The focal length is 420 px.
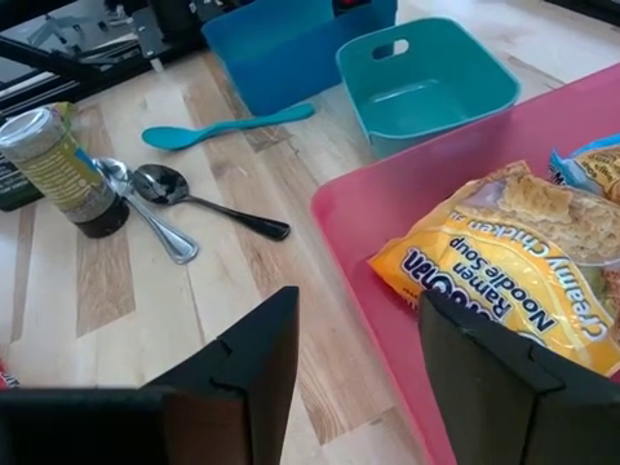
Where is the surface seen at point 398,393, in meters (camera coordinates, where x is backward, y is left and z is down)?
(-0.214, -0.046, 0.083)

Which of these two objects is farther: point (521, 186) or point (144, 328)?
point (144, 328)

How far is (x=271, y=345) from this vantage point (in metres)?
0.074

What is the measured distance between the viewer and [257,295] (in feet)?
0.950

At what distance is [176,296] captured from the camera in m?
0.307

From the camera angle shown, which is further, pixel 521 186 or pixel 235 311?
pixel 235 311

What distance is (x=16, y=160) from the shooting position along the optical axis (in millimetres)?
312

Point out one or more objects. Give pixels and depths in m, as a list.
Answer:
- herb jar (52, 164): 0.319 m
- teal spoon (225, 127): 0.429 m

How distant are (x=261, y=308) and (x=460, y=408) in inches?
1.77

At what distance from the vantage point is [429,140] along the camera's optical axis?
0.261m

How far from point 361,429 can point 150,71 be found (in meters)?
0.549

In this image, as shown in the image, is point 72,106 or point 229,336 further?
point 72,106

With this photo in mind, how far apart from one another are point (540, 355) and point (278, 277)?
0.773 ft

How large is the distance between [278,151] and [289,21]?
20.2cm

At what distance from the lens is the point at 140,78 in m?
0.580

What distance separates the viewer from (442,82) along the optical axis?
379mm

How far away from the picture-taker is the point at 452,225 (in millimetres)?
240

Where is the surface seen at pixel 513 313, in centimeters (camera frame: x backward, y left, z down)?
(-19.0, -9.4, 3.7)
